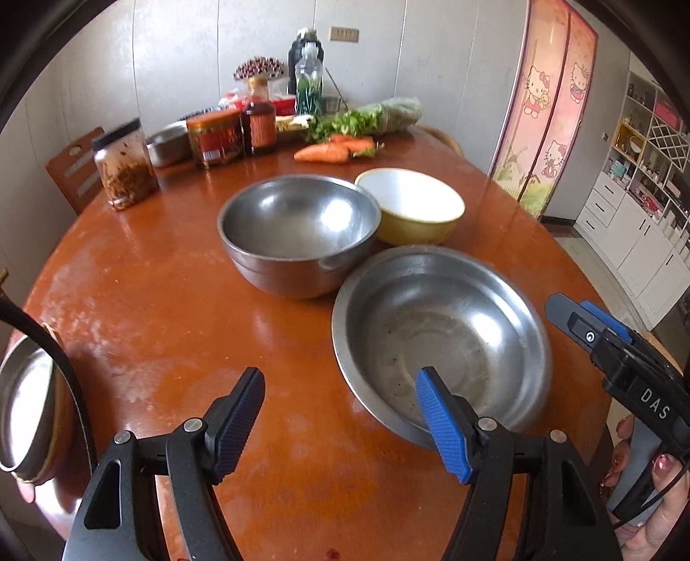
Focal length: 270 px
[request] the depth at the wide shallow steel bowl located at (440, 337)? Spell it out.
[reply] One hundred eighty-nine millimetres
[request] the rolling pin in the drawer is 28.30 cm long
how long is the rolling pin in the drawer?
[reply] 28.30 cm
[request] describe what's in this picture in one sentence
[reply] a shiny reddish-brown table with metal bowls, a yellow and white bowl, jars, bottles, carrots and greens on it, seen past the open jaws of a gripper, with another gripper held by a hand on the right.
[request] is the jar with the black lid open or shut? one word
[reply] shut
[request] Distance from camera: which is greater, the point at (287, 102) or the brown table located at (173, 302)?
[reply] The point at (287, 102)
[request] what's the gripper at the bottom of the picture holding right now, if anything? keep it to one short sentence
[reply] it isn't holding anything.
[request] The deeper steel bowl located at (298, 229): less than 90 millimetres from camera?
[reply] No
